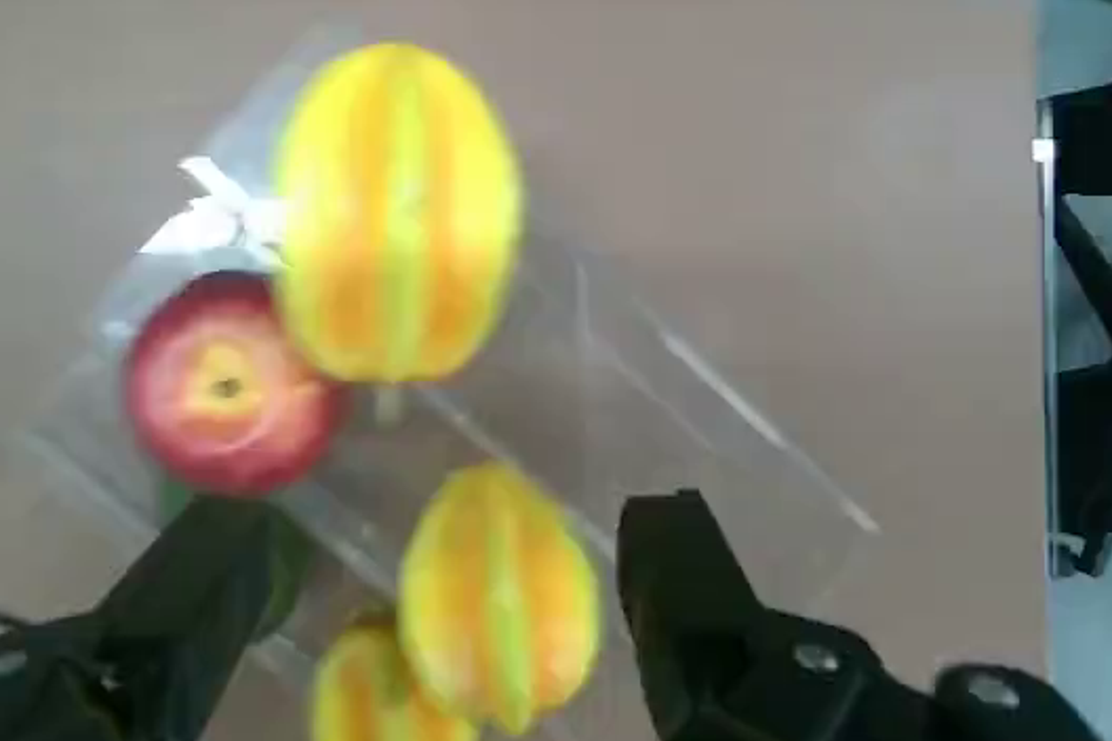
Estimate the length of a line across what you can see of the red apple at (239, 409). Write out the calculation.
Real size ≈ 7.5 cm
Endpoints: (162, 303), (290, 480)
Apparent size = √((290 - 162)² + (480 - 303)²) = 218 px
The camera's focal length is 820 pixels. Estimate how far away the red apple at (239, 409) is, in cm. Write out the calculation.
Depth = focal length × real size / apparent size = 820 × 7.5 / 218 = 28.2 cm
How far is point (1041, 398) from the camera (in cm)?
49.3
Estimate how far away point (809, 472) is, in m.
0.471
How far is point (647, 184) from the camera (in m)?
0.452
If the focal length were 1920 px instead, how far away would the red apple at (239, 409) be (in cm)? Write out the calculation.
Depth = focal length × real size / apparent size = 1920 × 7.5 / 218 = 66.1 cm
